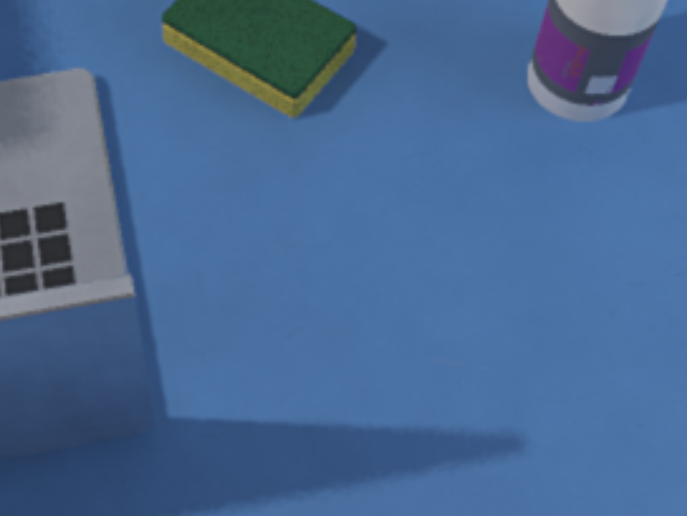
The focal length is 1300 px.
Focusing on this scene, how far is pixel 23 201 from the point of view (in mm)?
666

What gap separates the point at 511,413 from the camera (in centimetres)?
64.2

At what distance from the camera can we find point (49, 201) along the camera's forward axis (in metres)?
0.667

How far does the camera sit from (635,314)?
2.203 ft

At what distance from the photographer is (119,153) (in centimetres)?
69.8

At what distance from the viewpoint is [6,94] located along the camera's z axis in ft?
2.287

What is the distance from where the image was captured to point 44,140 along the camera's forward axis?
684 millimetres

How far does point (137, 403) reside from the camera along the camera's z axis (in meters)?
0.567

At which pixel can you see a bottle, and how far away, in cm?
(602, 13), 64.9 cm
